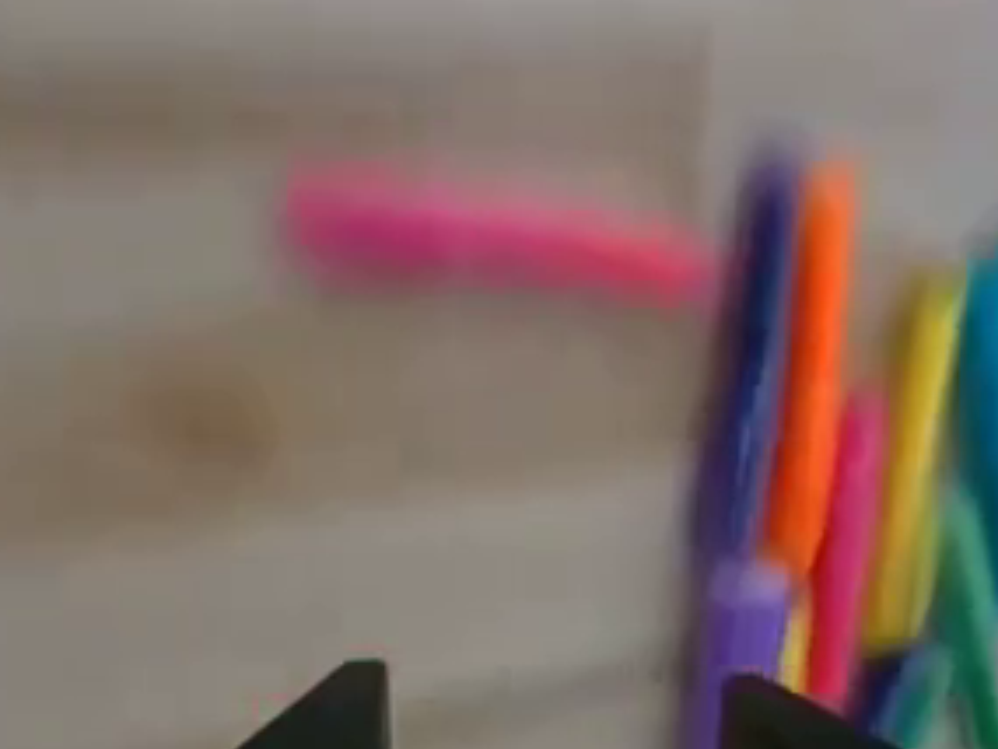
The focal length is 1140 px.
(1) Can you estimate how wide the pink marker actually is? Tell me briefly.
Solution: About 2 cm.
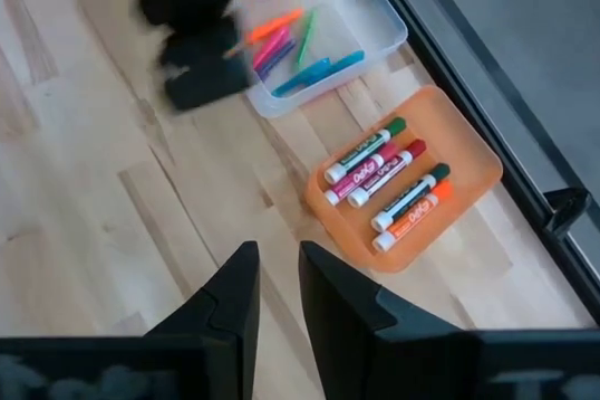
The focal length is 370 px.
(2) Can you estimate how wide the orange bin actually is? Tell me briefly.
Solution: About 19 cm.
